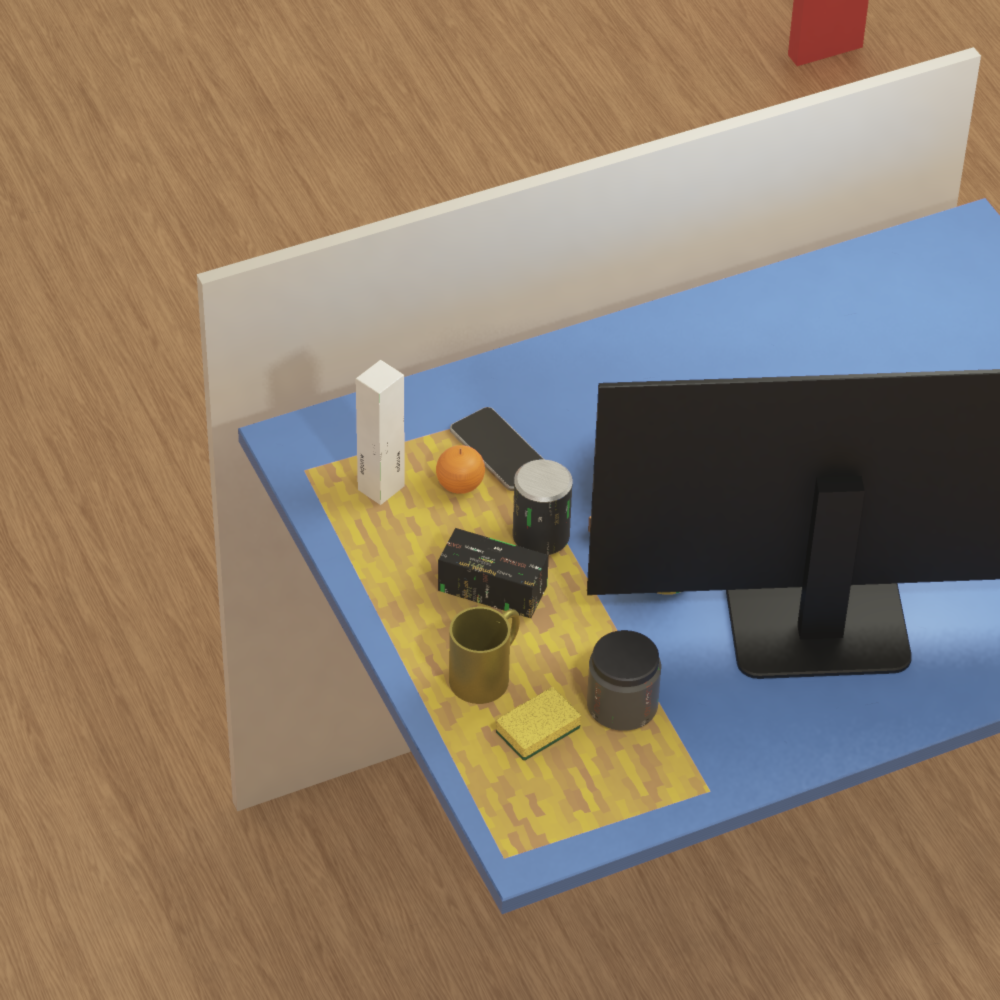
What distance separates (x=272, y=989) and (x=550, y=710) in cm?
105.2

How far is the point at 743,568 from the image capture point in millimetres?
4041

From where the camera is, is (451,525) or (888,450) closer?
(888,450)

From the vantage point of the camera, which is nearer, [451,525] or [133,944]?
[451,525]

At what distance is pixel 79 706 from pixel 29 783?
0.169 meters

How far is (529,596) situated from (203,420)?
5.455 ft

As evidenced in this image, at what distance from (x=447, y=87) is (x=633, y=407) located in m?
2.557

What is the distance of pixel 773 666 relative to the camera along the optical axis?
4.076m

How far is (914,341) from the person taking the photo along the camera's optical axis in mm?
4491

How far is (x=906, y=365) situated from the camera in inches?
175.54

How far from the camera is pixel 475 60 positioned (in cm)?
632.7

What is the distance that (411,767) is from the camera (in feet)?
16.875

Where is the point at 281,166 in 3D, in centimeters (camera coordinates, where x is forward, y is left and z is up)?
(610.7, 40.8, 62.2)

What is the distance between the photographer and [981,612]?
4.157 m

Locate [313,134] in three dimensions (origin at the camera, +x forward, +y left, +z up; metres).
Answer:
(6.170, 0.352, 0.689)

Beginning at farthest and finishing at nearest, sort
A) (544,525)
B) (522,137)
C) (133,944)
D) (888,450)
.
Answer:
(522,137)
(133,944)
(544,525)
(888,450)

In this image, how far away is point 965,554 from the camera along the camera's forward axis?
4.050 metres

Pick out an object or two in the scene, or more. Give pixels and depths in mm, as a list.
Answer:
- monitor (799, 505): 3963 mm
- phone (495, 444): 4331 mm
